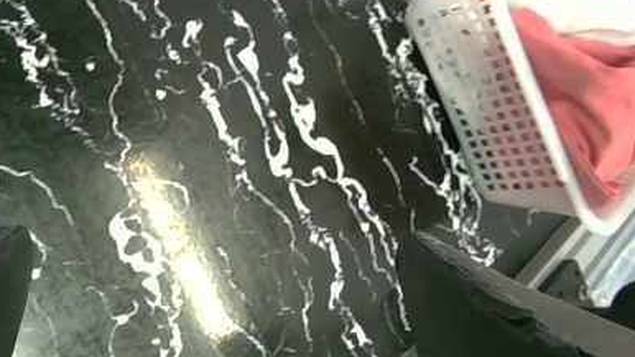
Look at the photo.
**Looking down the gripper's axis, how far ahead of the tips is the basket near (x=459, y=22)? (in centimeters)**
33.3 centimeters more.

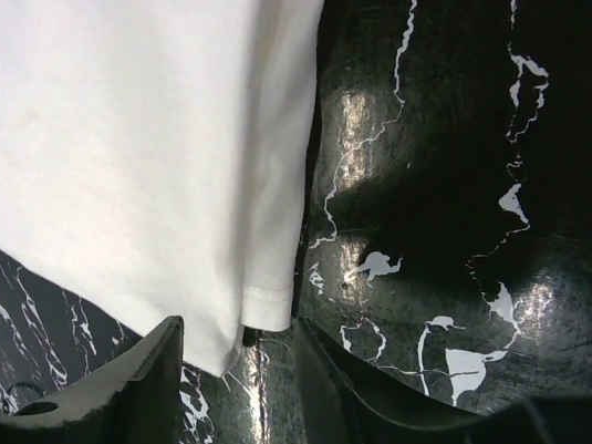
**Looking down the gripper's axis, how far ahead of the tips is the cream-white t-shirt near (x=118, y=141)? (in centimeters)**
6.1 centimeters more.

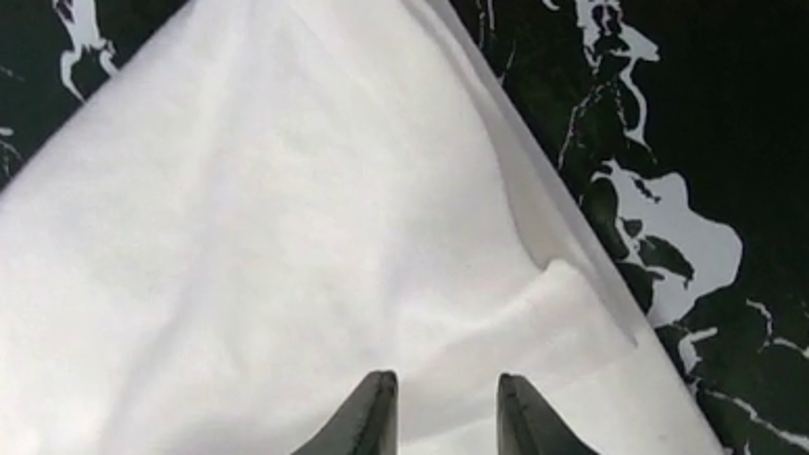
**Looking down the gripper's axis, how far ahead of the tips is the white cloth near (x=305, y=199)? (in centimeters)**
7.5 centimeters more.

